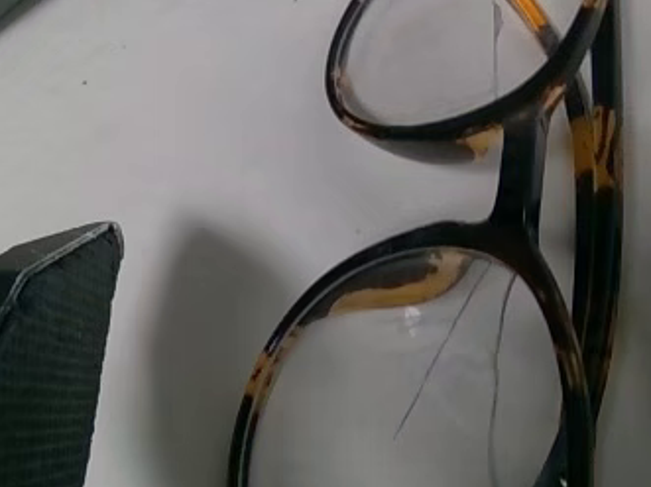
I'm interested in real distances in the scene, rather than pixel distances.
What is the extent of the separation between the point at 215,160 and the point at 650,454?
0.08 metres

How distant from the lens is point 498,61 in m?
0.13

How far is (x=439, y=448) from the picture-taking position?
4.11 inches

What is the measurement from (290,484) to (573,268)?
4.9 centimetres

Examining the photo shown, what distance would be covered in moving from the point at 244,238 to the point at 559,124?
0.05 meters

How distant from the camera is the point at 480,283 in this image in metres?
0.11

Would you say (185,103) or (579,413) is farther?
(185,103)

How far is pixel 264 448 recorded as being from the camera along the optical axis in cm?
10.8

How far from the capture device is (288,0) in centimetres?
13.8

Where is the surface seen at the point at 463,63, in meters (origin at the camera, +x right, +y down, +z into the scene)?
(0.023, -0.030, 0.128)

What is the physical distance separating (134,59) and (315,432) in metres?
0.07

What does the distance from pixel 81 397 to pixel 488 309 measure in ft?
0.18

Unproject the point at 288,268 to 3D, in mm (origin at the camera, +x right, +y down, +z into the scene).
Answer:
(-5, 4, 119)

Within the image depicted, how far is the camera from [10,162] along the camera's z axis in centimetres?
13.4

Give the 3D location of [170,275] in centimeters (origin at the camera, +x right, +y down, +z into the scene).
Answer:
(-2.4, 0.5, 12.0)

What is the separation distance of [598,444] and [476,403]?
16mm

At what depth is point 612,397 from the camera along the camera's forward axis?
10.3 cm

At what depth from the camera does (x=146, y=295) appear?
0.392 ft

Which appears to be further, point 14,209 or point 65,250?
point 14,209

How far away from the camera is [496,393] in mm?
106

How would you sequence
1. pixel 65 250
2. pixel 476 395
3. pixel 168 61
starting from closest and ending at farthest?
pixel 65 250
pixel 476 395
pixel 168 61

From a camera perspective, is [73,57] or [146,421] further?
[73,57]

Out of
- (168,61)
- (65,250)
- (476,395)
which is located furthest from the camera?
(168,61)
